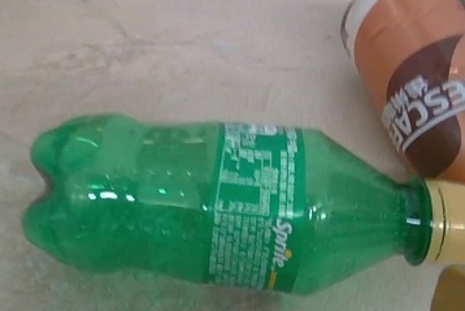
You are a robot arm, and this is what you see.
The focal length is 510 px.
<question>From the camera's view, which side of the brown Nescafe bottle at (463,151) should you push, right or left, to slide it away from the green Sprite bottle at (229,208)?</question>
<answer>Left</answer>
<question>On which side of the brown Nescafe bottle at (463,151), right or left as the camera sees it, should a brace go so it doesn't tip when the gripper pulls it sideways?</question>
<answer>Left</answer>
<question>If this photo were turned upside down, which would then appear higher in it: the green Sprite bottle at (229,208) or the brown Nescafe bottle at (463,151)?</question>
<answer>The green Sprite bottle</answer>
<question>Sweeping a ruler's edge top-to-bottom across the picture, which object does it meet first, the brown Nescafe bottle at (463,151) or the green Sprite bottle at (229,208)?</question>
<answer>The brown Nescafe bottle</answer>
